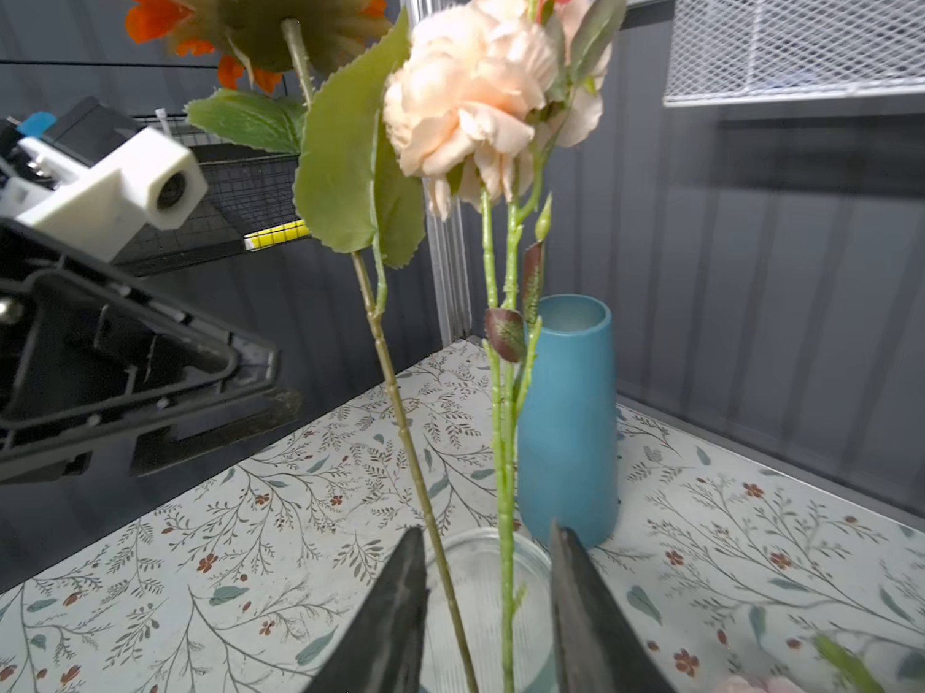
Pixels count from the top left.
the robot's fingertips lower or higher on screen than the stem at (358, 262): lower
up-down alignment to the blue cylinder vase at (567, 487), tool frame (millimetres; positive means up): -196
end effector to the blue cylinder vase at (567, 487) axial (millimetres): 192
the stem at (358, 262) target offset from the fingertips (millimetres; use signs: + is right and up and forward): -52, +29, +100
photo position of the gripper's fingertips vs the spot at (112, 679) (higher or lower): higher
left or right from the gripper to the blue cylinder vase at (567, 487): right
